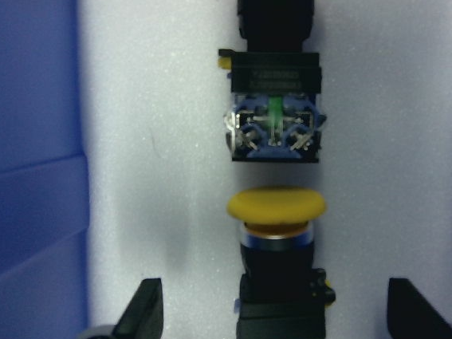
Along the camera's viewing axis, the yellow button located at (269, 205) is 144 mm out.
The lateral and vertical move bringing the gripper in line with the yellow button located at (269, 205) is 5 mm left and 39 mm up.
